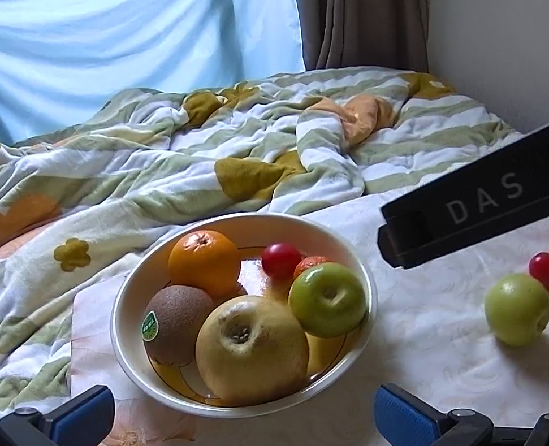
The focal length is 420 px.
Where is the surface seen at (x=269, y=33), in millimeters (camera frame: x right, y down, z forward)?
(-8, -719, 1475)

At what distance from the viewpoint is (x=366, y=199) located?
0.45m

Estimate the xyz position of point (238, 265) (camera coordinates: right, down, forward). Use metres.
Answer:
(-0.028, 0.033, 0.330)

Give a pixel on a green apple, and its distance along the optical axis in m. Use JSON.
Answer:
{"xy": [518, 310], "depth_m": 0.254}

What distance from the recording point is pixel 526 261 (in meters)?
0.34

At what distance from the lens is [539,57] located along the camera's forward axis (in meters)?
0.91

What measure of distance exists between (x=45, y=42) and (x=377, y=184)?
118.0cm

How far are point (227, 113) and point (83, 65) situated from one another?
2.046 feet

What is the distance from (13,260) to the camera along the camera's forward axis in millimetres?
644

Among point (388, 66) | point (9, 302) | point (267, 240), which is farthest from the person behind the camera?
point (388, 66)

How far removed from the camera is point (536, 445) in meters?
0.07

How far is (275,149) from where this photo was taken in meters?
0.90

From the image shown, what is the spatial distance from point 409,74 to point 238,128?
585mm

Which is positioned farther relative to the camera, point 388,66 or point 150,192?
point 388,66

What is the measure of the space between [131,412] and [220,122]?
2.969 feet

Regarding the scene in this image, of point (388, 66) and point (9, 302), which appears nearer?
point (9, 302)

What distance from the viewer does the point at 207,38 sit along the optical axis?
1.41m

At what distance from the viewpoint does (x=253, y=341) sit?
0.23 metres
